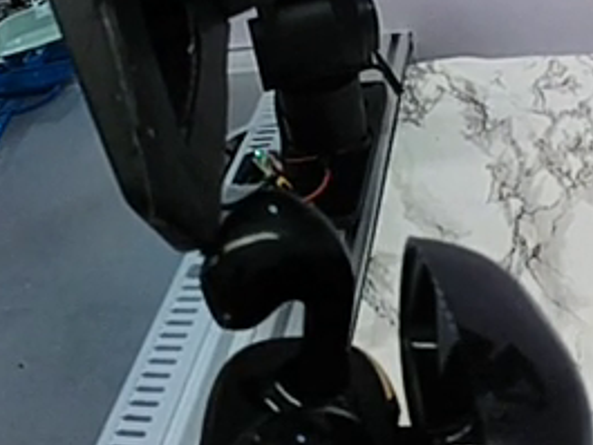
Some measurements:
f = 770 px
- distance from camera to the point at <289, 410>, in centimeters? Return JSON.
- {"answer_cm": 9.0}
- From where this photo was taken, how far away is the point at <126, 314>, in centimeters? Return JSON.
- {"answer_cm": 49.1}
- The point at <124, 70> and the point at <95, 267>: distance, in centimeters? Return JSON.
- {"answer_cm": 47.0}
